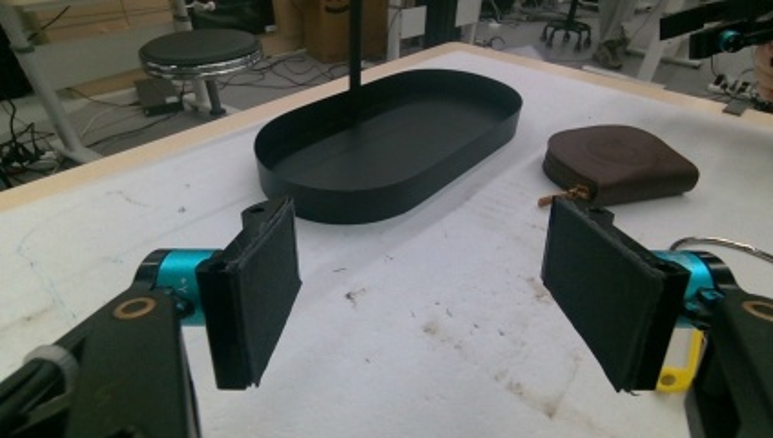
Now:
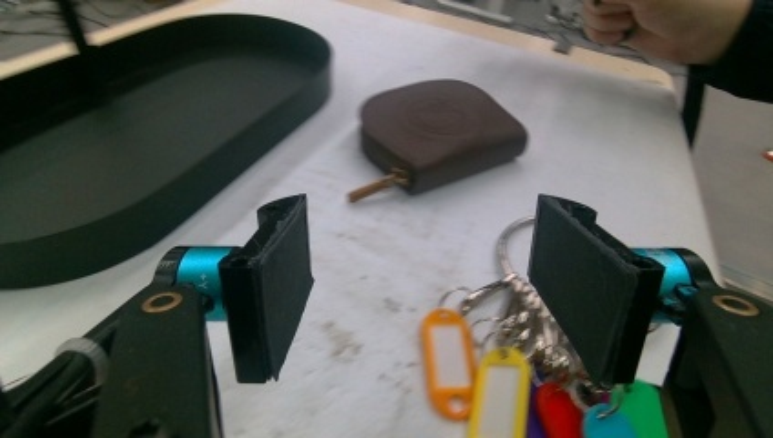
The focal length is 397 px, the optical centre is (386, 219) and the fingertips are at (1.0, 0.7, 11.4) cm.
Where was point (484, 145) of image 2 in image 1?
[657, 175]
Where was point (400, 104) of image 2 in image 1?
[581, 139]
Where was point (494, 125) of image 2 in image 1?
[667, 161]
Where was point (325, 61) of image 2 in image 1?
[517, 107]
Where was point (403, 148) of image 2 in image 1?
[586, 170]
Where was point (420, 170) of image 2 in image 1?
[601, 187]
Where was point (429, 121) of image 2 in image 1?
[607, 153]
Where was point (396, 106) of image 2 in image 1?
[578, 140]
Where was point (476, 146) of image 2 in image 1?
[650, 176]
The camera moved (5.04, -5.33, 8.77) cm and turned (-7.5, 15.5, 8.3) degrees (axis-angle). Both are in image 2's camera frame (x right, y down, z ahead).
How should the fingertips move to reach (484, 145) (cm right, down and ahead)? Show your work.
Match in image 1: (657, 175)
Lens distortion: small
Corrected for the turn = (657, 175) rotated by (7.5, -15.5, -8.3) degrees = (515, 102)
Parallax in y = 102 − 145 = -43 px
Pixels from centre = 102 − 219 = -117 px
Depth = (focal length × move down − pixels from centre × move ahead) / parallax = (397 × (-5.33) − (-117) × 8.77) / (-43) = (-2116.01 − (-1026.09)) / (-43) = -1089.92 / (-43) = 25.3 cm
Right of the camera = (x − centre x) × depth / focal length = (484 − 386) × 25.3 / 397 = 6.2 cm
Down from the camera = (y − centre y) × depth / focal length = (145 − 219) × 25.3 / 397 = -4.7 cm
From the fingertips = (right, down, depth) − fingertips = (6.2, -4.7, 25.3) − (1.0, 0.7, 11.4) = (5.2, -5.4, 13.9) cm
Between the fingers? no
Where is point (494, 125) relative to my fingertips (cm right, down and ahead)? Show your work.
Match in image 1: (667, 161)
Lens distortion: small
Corrected for the turn = (667, 161) rotated by (7.5, -15.5, -8.3) degrees = (522, 89)
Parallax in y = 89 − 125 = -36 px
Pixels from centre = 89 − 219 = -130 px
Depth = (focal length × move down − pixels from centre × move ahead) / parallax = (397 × (-5.33) − (-130) × 8.77) / (-36) = (-2116.01 − (-1140.1)) / (-36) = -975.91 / (-36) = 27.1 cm
Right of the camera = (x − centre x) × depth / focal length = (494 − 386) × 27.1 / 397 = 7.4 cm
Down from the camera = (y − centre y) × depth / focal length = (125 − 219) × 27.1 / 397 = -6.4 cm
From the fingertips = (right, down, depth) − fingertips = (7.4, -6.4, 27.1) − (1.0, 0.7, 11.4) = (6.4, -7.1, 15.7) cm
Between the fingers? no
